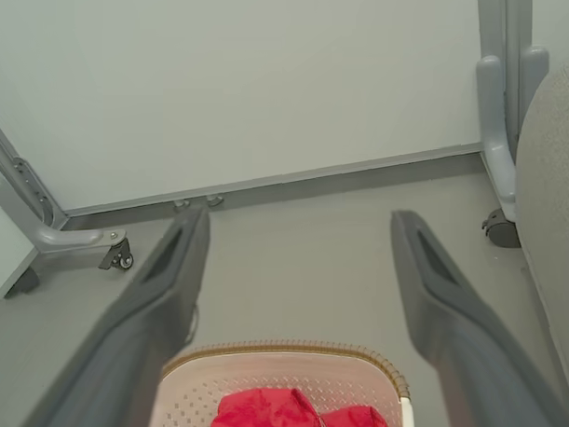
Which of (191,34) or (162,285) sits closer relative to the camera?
(162,285)

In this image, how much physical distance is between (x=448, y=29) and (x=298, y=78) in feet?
0.834

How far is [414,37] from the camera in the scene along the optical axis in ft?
2.337

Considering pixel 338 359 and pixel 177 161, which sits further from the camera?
pixel 177 161

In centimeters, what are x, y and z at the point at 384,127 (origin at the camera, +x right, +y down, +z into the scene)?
(18.1, -15.6, 82.1)

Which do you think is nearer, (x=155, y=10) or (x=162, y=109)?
(x=155, y=10)

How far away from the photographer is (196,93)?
832 mm

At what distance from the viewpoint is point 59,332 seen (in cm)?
87.7

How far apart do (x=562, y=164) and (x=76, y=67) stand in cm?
80.4

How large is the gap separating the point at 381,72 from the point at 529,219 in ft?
1.204

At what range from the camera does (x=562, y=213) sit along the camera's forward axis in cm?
38.8

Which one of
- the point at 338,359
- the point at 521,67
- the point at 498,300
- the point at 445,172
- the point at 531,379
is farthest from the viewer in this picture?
the point at 445,172

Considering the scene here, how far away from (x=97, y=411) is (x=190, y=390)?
1.730ft

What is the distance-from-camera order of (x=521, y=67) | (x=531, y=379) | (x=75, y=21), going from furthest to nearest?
(x=75, y=21)
(x=521, y=67)
(x=531, y=379)

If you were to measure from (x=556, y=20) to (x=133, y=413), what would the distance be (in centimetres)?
80.1

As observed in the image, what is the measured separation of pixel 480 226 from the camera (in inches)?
29.86

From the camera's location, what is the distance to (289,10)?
0.714 m

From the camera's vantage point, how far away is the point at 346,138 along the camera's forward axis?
84.8 cm

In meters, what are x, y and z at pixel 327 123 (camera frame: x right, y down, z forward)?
(0.079, -0.165, 0.833)

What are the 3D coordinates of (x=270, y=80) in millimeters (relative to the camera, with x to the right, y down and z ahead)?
(-25, -235, 796)

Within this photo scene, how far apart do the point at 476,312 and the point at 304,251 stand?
2.503 feet

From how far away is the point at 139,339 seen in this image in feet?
0.248

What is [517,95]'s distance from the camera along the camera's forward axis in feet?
2.409
